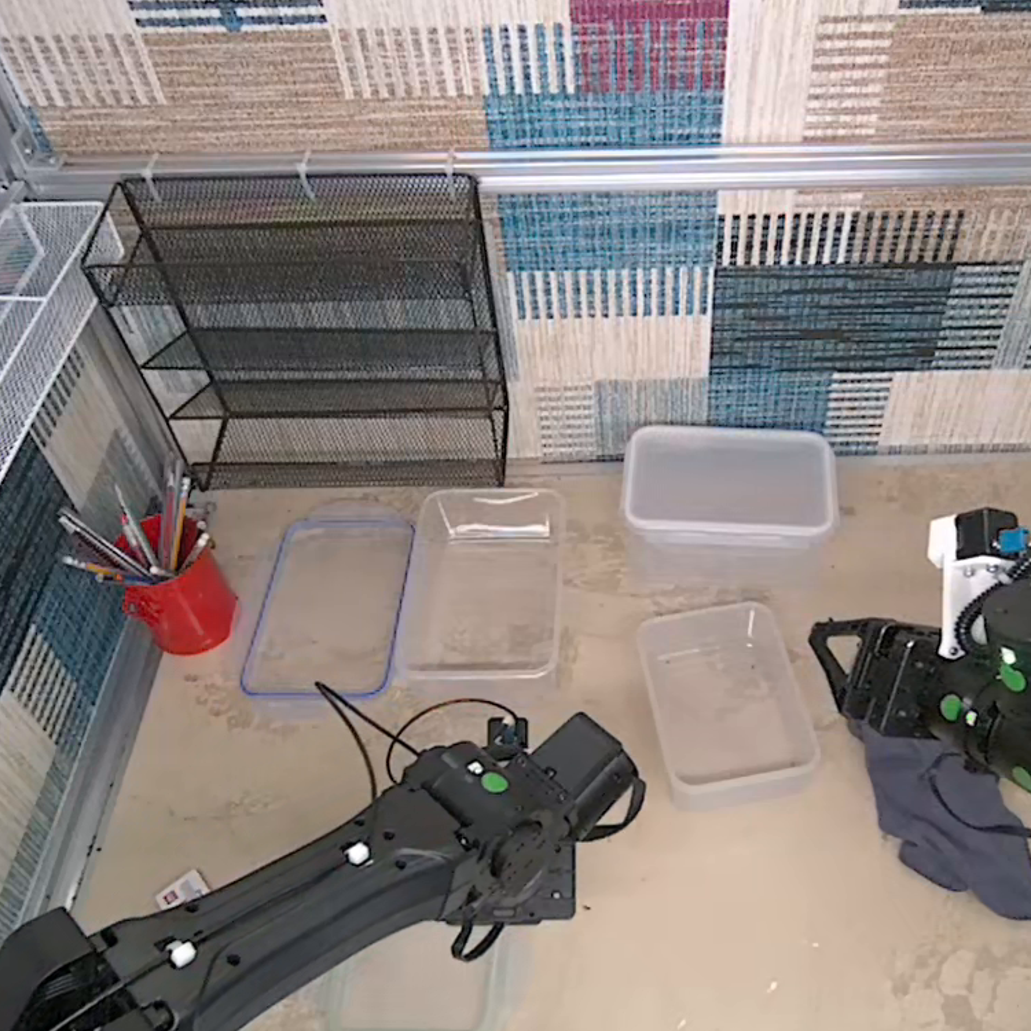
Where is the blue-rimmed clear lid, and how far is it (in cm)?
(331, 608), 111.4 cm
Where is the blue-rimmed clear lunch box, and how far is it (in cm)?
(483, 576), 113.4 cm
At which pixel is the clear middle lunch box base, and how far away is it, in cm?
(733, 718), 101.3 cm
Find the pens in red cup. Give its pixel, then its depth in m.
(180, 528), 1.032 m
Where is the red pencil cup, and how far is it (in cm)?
(190, 612), 103.0 cm
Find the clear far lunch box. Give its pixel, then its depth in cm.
(708, 505), 105.1 cm
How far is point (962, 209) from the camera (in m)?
1.027
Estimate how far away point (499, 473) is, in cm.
110.7
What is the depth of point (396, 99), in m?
0.915
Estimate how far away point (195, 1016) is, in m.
0.436
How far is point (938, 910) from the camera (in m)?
0.894
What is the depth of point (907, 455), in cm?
126.7
